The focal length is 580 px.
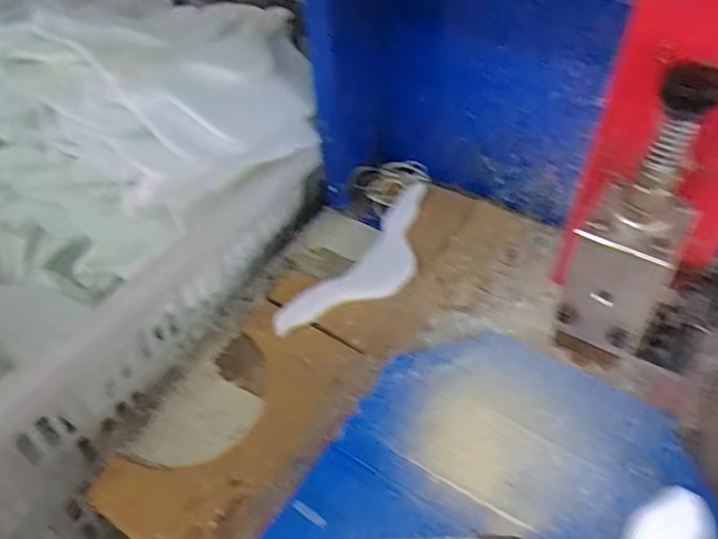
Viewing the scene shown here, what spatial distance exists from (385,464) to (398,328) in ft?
0.507

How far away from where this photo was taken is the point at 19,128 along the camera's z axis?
2.256 ft

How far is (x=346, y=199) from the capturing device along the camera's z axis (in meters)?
0.683

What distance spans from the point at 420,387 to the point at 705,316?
0.316m

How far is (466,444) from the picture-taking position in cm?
48.7

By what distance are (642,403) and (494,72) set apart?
1.125ft

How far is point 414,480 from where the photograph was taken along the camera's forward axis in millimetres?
474

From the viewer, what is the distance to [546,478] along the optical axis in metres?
0.467

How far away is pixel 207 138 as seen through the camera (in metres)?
0.553

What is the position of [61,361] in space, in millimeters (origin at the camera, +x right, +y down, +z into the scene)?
(-222, 68, 432)

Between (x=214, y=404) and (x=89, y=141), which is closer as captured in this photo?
(x=214, y=404)

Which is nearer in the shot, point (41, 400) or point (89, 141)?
point (41, 400)

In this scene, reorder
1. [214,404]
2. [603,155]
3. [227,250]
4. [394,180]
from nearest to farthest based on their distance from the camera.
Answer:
[603,155], [214,404], [227,250], [394,180]

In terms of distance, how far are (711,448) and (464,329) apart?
229 mm

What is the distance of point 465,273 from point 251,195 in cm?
24.2

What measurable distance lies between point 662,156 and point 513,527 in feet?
1.125

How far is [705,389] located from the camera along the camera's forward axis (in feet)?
1.640

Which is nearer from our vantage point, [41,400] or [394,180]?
[41,400]

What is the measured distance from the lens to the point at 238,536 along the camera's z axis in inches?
17.98

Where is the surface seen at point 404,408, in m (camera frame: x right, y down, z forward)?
(0.041, 0.123, 0.515)

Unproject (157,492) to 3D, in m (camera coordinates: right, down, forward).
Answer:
(-0.162, 0.180, 0.468)

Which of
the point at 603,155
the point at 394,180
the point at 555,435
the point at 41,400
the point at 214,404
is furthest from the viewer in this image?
the point at 394,180

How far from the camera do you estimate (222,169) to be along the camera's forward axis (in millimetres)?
573
